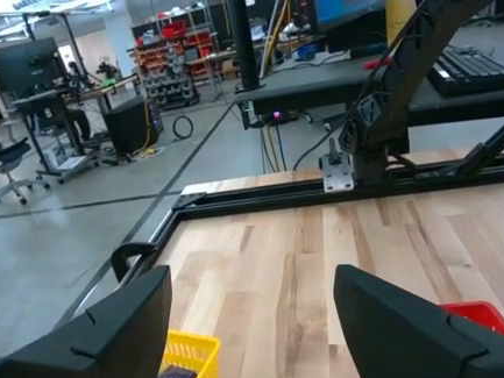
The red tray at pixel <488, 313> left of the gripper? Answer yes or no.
No.
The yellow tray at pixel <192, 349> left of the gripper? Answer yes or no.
Yes.
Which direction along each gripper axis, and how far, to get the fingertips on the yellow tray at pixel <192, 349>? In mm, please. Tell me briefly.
Shift 39 mm left, 197 mm down and 206 mm forward.
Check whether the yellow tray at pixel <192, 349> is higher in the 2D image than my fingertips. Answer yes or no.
No.
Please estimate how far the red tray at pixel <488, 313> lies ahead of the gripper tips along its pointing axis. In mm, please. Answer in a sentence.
The fingertips would draw level with the red tray at pixel <488, 313> after a forward move of 165 mm.
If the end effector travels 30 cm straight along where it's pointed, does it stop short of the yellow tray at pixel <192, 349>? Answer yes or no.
No.
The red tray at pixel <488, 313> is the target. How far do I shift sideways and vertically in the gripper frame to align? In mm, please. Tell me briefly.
Move 209 mm right and 128 mm down.
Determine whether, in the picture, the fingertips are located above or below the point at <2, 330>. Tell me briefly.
In the picture, the fingertips are above the point at <2, 330>.
